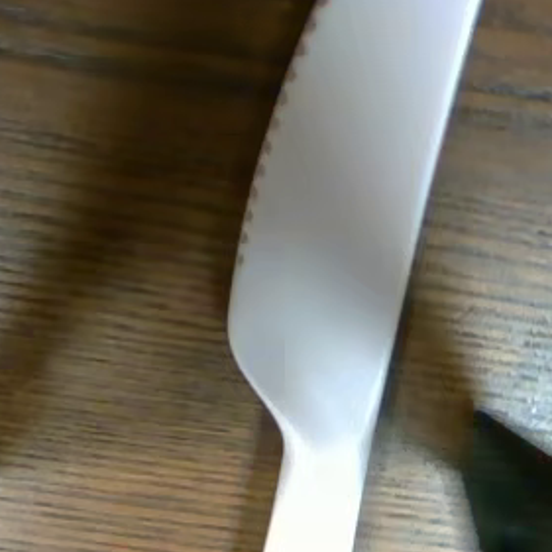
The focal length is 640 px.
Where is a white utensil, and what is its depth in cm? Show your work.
Pixel: (342, 183)
Opposite edges: (255, 186), (419, 226)
Span in pixels = sqrt((419 - 255)**2 + (226 - 186)**2) = 169 px
True span ~ 2.1 cm
Distance = focal length * true span / span in pixels = 640 * 2.1 / 169 = 8.0 cm
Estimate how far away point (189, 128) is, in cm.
8.0
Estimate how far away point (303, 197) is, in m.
0.08
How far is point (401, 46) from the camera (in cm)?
7.3
